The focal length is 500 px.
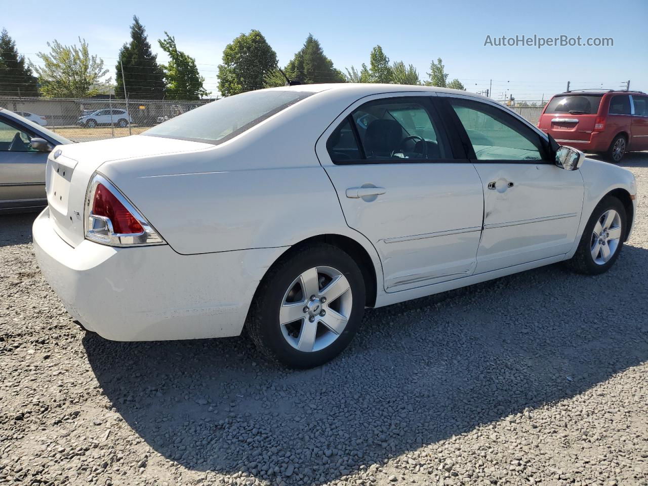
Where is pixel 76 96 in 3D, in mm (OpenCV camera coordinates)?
(-21659, -12765, 43781)

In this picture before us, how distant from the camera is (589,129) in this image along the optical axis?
12430 mm

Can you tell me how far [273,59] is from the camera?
215ft

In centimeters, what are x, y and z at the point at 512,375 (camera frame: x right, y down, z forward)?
(109, 76, 288)

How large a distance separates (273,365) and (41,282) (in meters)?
2.48

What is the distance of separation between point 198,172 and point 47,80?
49.4 m

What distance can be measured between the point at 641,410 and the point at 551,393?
1.41 ft

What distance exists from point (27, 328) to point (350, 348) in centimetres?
213

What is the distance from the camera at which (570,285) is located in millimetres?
4336

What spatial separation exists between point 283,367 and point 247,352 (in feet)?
1.13

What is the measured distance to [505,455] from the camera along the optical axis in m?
2.22

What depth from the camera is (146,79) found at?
53344mm

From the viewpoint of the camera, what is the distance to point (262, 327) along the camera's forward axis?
2.64m

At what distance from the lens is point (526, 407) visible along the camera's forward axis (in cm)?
259

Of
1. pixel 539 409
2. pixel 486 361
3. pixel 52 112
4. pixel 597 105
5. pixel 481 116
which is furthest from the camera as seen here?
pixel 52 112

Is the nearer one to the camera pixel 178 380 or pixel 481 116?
pixel 178 380

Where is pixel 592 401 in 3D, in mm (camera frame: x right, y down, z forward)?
(1419, 838, 2652)

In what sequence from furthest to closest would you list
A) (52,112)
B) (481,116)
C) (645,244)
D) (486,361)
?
(52,112) → (645,244) → (481,116) → (486,361)

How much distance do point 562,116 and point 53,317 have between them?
12.8 metres

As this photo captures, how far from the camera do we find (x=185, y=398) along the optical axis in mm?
2623

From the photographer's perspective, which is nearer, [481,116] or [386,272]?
[386,272]

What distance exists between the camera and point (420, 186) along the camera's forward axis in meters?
3.08

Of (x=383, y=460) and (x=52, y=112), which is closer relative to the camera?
(x=383, y=460)
